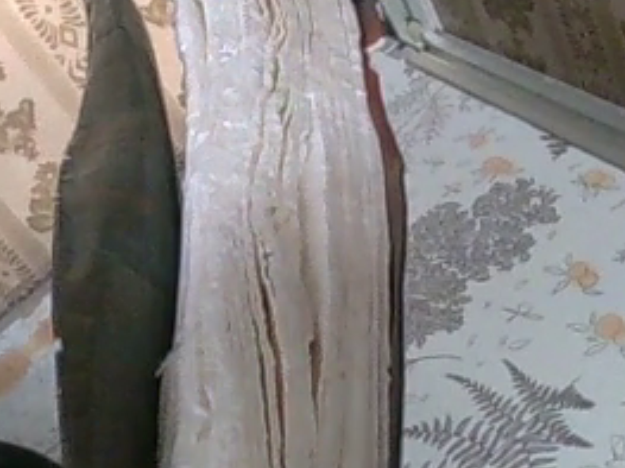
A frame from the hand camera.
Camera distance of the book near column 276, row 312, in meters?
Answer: 0.066 m or so.
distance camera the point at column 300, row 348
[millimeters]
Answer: Estimated at 65 mm.
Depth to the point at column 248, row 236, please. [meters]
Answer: It's about 0.068 m away.
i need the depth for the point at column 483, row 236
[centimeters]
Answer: I'd say 50.6 cm.
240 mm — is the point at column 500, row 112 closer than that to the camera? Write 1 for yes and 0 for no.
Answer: 0
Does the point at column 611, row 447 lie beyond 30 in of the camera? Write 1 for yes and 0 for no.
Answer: 0
